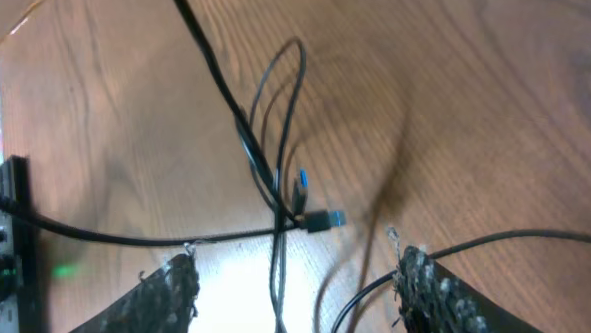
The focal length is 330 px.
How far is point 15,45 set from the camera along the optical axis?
2.181 ft

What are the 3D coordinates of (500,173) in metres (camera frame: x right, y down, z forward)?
(0.162, 0.005, 0.258)

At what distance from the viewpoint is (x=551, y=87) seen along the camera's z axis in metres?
0.260

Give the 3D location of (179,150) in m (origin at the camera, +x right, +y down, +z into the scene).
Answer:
(-0.144, -0.020, 0.398)

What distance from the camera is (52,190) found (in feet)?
1.577

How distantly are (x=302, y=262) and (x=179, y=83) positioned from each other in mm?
289

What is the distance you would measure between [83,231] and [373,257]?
0.384m

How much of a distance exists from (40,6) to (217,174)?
0.645 m

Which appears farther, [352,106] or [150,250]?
[150,250]

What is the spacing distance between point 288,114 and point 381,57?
0.362ft

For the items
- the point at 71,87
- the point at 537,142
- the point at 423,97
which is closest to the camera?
the point at 537,142

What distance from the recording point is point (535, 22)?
278 millimetres

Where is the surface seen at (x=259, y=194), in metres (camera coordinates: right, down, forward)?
(-0.037, 0.029, 0.337)

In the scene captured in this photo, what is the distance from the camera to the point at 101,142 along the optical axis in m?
0.463

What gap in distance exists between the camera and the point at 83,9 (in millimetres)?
590

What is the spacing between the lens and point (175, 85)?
0.432 metres

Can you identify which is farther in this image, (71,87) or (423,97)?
(71,87)

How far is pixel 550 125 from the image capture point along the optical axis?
0.832ft

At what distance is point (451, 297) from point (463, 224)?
217mm

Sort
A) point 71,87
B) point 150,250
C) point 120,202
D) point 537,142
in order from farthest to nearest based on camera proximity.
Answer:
point 71,87 > point 120,202 > point 150,250 > point 537,142

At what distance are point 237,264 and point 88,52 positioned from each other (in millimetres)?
472

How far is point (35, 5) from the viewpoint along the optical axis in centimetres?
67.5

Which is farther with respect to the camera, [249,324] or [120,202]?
[120,202]
